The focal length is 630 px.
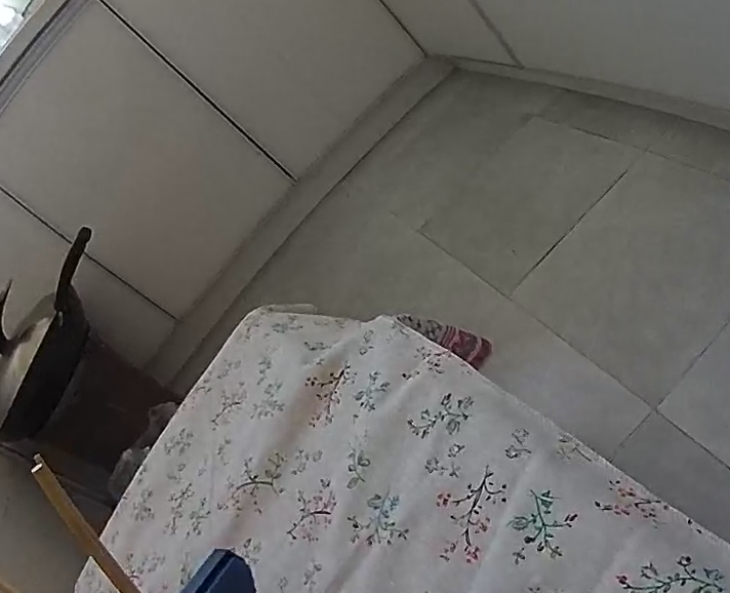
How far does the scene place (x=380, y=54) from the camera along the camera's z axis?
1323mm

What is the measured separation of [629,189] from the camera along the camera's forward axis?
2.626 feet

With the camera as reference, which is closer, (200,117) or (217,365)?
(217,365)

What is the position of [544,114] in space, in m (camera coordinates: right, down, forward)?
(0.302, -0.327, 1.052)

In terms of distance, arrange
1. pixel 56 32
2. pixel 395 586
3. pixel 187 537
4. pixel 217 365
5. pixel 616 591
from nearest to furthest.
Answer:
pixel 616 591 < pixel 395 586 < pixel 187 537 < pixel 217 365 < pixel 56 32

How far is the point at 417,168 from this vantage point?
1.227 m

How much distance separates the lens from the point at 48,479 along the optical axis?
0.319 m

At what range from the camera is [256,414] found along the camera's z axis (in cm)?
56.8

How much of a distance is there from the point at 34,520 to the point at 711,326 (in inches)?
46.51

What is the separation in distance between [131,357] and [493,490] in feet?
3.913

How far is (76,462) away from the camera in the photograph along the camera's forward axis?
3.551 ft

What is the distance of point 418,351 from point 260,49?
0.963 m

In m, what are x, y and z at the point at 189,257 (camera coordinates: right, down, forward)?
(-0.387, -0.092, 1.350)

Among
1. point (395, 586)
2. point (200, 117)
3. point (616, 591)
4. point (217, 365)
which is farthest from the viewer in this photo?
point (200, 117)

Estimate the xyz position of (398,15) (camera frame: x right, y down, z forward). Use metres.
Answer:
(0.045, -0.602, 1.268)

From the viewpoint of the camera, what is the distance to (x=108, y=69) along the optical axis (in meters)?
1.128

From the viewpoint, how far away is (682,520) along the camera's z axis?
11.20 inches

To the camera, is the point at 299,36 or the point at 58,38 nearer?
the point at 58,38

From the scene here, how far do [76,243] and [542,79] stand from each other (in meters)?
0.835

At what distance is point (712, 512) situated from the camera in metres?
0.483

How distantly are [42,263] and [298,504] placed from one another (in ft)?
3.310

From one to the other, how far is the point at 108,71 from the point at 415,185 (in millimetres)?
664

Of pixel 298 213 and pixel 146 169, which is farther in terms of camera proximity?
pixel 298 213
